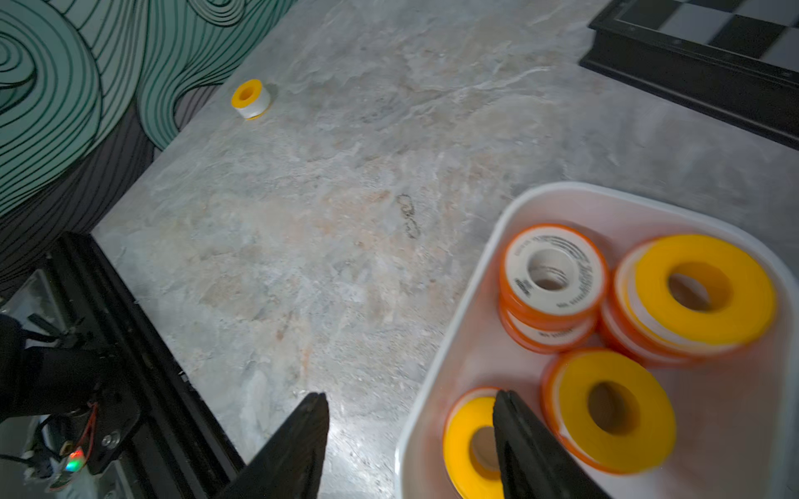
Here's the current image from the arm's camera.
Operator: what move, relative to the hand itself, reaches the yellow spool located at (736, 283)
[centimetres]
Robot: right: 18.4 centimeters; up: 0.1 centimeters; forward: 7.0 centimeters
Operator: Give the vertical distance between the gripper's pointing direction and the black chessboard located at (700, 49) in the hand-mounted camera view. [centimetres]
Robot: up: 12.3 centimeters
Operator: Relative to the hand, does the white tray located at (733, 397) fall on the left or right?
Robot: right
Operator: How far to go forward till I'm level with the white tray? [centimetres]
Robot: 6.3 centimeters
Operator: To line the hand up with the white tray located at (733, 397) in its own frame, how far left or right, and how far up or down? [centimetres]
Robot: right: 21.6 centimeters; down: 7.9 centimeters
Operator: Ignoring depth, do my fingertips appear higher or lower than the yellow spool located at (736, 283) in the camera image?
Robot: lower
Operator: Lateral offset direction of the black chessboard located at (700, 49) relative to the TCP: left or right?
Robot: right
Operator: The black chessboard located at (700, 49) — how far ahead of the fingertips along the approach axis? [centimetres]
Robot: 23.1 centimeters
